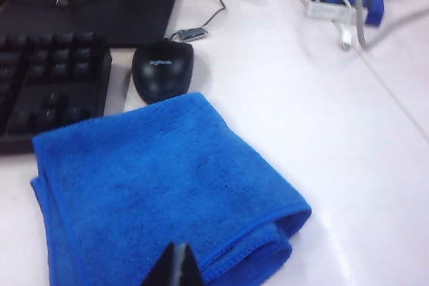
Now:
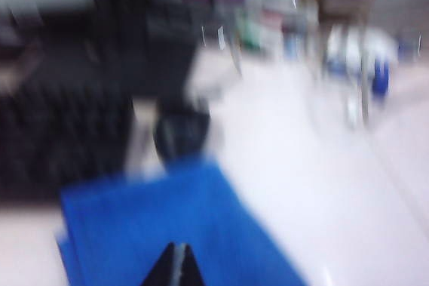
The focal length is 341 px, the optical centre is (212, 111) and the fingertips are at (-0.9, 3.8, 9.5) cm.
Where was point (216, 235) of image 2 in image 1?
[204, 162]
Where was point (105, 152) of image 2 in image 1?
[80, 98]
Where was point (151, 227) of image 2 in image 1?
[133, 162]
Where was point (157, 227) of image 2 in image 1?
[140, 161]
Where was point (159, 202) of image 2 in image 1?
[140, 135]
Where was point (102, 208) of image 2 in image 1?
[78, 147]
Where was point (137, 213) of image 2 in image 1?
[118, 151]
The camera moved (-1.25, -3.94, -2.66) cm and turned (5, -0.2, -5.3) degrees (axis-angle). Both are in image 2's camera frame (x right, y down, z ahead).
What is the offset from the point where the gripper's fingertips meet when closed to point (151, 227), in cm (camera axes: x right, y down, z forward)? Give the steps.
Same point in image 1: (133, 162)
Lens distortion: small
Without the rotation = (133, 162) rotated by (-5, 0.2, 5.3) degrees = (127, 185)
Parallax in y = 185 - 227 = -42 px
Pixels from centre = 185 - 111 = 74 px
Depth = (focal length · move down - pixels from centre · move ahead) / parallax = (341 · (-3.94) - 74 · (-2.66)) / (-42) = (-1343.54 - (-196.84)) / (-42) = -1146.7 / (-42) = 27.3 cm
Right of the camera = (x - centre x) · depth / focal length = (151 - 212) · 27.3 / 341 = -4.9 cm
Down from the camera = (y - centre y) · depth / focal length = (227 - 111) · 27.3 / 341 = 9.3 cm
Offset = (right, down, depth) - fingertips = (-4.9, 9.3, 27.3) - (-0.9, 3.8, 9.5) = (-4.0, 5.5, 17.8) cm
Would the fingertips close on that exact spot? no
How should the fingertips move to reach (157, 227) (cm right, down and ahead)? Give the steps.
Same point in image 1: (140, 161)
Lens distortion: small
Without the rotation = (140, 161) rotated by (-5, 0.2, 5.3) degrees = (134, 185)
Parallax in y = 185 - 227 = -42 px
Pixels from centre = 185 - 111 = 74 px
Depth = (focal length · move down - pixels from centre · move ahead) / parallax = (341 · (-3.94) - 74 · (-2.66)) / (-42) = (-1343.54 - (-196.84)) / (-42) = -1146.7 / (-42) = 27.3 cm
Right of the camera = (x - centre x) · depth / focal length = (157 - 212) · 27.3 / 341 = -4.4 cm
Down from the camera = (y - centre y) · depth / focal length = (227 - 111) · 27.3 / 341 = 9.3 cm
Offset = (right, down, depth) - fingertips = (-4.4, 9.3, 27.3) - (-0.9, 3.8, 9.5) = (-3.5, 5.5, 17.8) cm
Would the fingertips close on that exact spot? no
